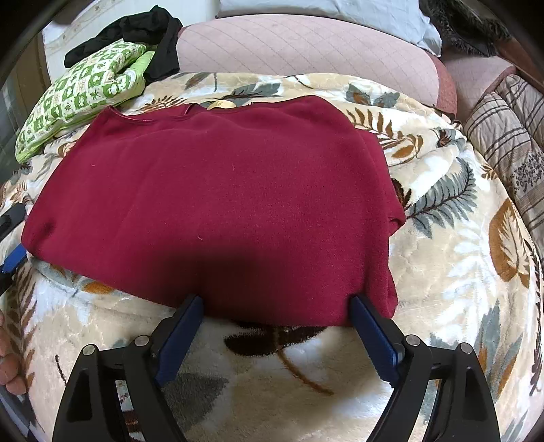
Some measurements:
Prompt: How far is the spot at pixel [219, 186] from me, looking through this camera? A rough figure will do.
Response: Roughly 13 centimeters from the viewpoint.

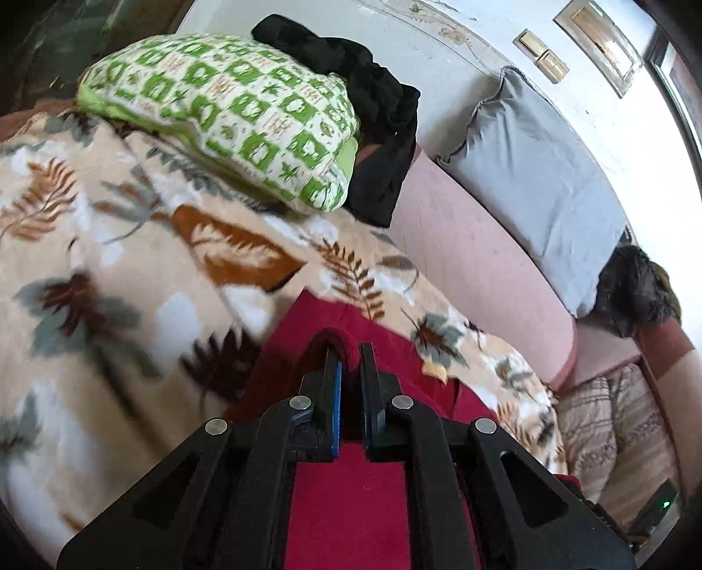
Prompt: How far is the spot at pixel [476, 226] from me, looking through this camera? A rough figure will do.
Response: Roughly 47 centimeters from the viewpoint.

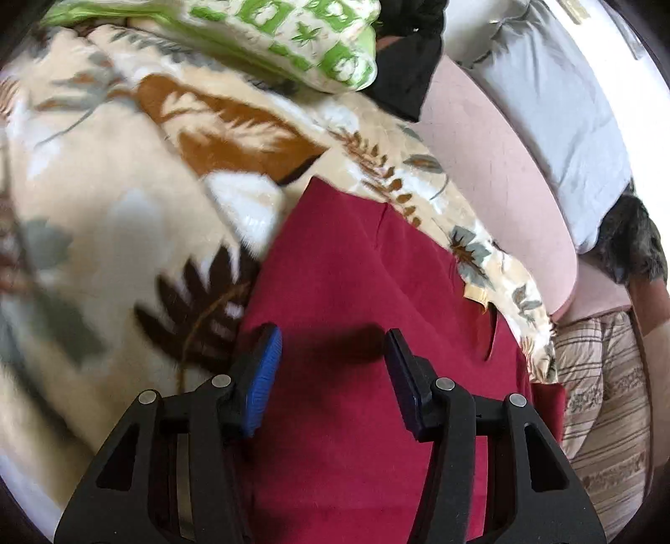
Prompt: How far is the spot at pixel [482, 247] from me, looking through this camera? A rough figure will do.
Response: Roughly 36 centimeters from the viewpoint.

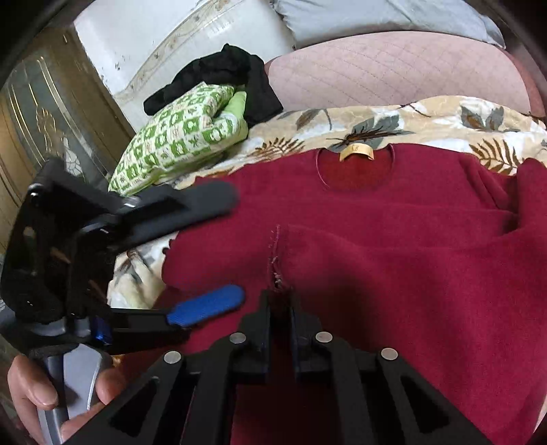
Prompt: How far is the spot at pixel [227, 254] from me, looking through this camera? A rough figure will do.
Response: Roughly 18 centimeters from the viewpoint.

